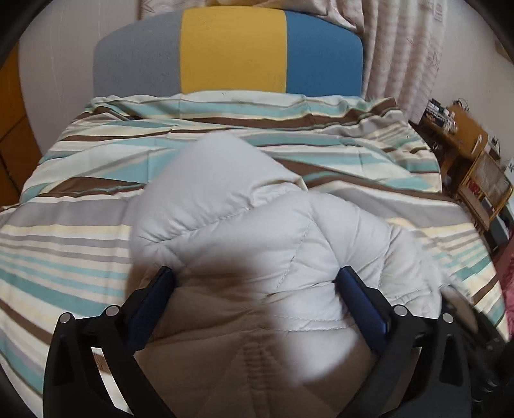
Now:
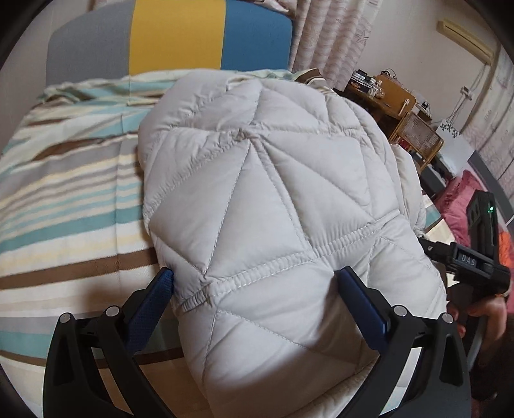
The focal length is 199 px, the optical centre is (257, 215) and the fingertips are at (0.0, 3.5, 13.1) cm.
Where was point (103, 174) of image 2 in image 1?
[101, 246]
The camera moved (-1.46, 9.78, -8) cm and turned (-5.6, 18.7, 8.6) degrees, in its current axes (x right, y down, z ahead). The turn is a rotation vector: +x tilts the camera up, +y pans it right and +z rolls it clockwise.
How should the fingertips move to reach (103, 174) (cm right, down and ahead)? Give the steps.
In image 1: (101, 246)
Lens distortion: large, but it mostly cancels out here
With the camera's turn undone = (101, 246) rotated by (5.6, -18.7, -8.6) degrees = (-32, 273)
Shift in x = -32 - 103 = -135 px
Pixels from centre = -32 - 257 = -289 px
Depth = (focal length × move right - pixels from centre × move ahead) / shift = (199 × (-1.46) - (-289) × (-8)) / (-135) = (-290.54 - 2312) / (-135) = -2602.54 / (-135) = 19.3 cm
Right of the camera ≈ -19.6 cm
Down from the camera ≈ -5.2 cm
Offset = (right, down, depth) - fingertips = (-19.6, -5.2, 19.3) - (0.0, 3.5, 13.1) = (-19.6, -8.7, 6.2) cm
Between the fingers? no
